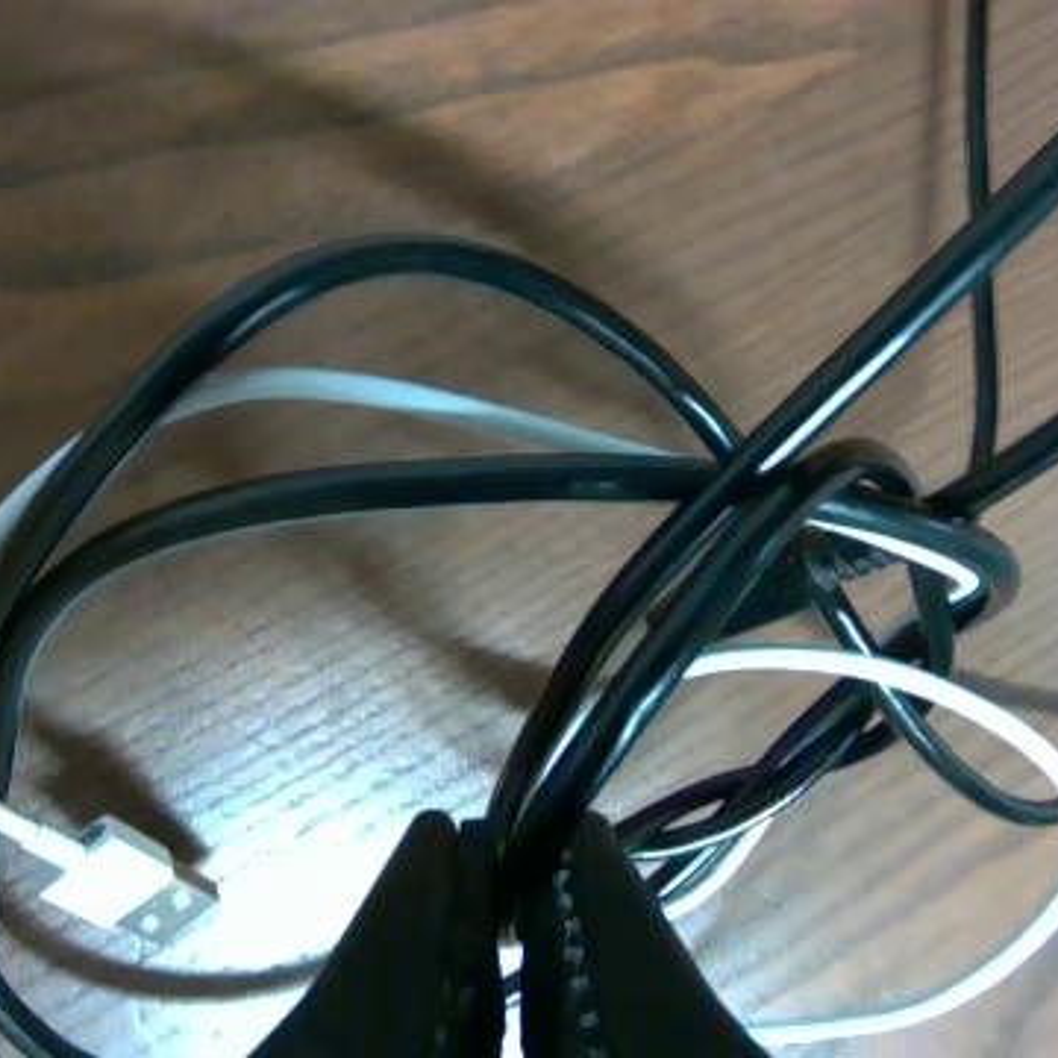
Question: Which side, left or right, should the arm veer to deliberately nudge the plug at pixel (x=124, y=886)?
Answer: left

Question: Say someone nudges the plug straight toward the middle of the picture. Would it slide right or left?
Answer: right

